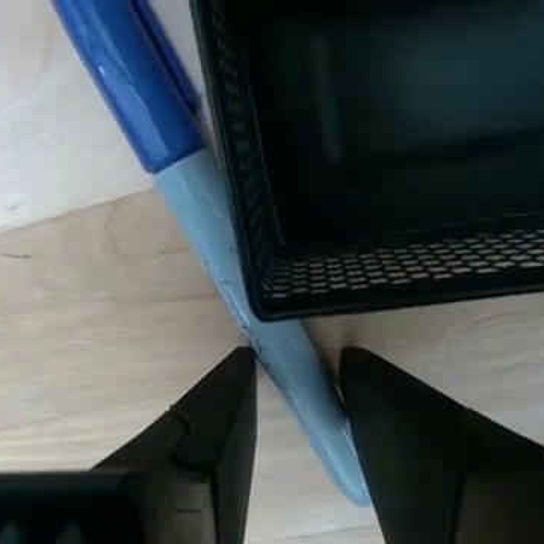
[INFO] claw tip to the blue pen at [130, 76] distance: 3 inches
